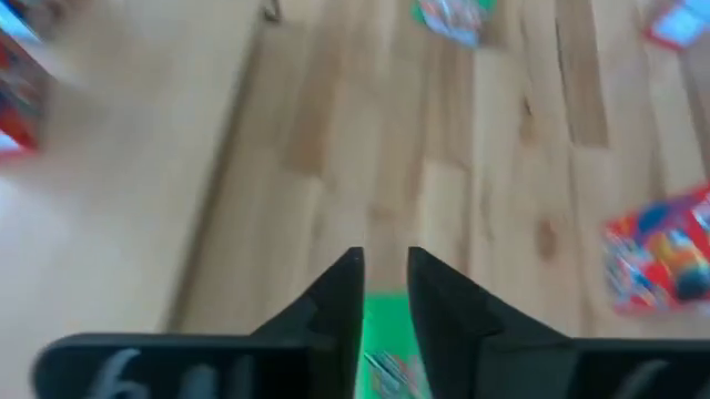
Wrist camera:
In the photo, the red cereal box @ (x=657, y=239) is found to the right of the gripper.
Depth-wise, along the approach, the red cereal box @ (x=657, y=239) lies in front of the fingers by 13.1 centimetres.
